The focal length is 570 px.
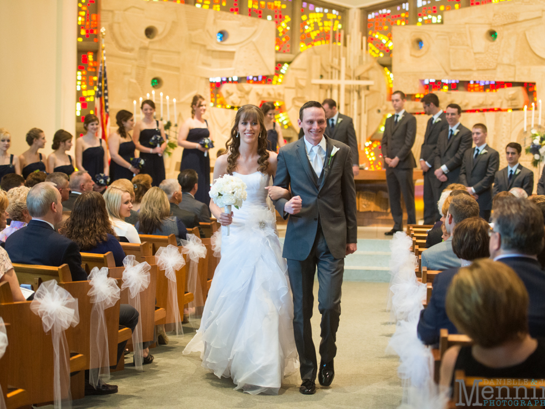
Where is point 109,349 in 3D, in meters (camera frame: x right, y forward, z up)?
(-1.01, 3.55, -0.90)

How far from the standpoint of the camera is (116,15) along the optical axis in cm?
1038

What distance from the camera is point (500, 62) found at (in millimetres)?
11474

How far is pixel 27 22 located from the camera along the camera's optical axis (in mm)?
8860

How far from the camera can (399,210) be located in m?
8.92

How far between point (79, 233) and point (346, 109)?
9.22 m

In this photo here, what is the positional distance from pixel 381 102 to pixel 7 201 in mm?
9760

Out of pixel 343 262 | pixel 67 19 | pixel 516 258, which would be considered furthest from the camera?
pixel 67 19

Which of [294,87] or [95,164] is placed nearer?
[95,164]

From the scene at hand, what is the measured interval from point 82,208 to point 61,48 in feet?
22.6

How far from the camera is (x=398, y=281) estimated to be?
4625 millimetres

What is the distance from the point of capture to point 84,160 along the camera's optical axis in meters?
8.23

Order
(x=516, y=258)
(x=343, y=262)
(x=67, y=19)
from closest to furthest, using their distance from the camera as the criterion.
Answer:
(x=516, y=258)
(x=343, y=262)
(x=67, y=19)

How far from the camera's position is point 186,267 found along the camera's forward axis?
533cm

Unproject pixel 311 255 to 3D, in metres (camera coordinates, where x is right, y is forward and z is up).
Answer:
(0.25, 3.70, -0.33)

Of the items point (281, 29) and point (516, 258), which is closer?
point (516, 258)

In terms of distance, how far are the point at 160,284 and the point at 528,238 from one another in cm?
311

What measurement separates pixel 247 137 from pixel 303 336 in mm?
1400

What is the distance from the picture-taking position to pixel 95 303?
337 cm

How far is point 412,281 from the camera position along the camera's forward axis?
369 cm

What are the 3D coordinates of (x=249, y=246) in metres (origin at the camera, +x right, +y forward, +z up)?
(-0.15, 3.91, -0.28)

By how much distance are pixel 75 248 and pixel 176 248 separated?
49.3 inches

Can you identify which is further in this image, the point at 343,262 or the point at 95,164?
the point at 95,164
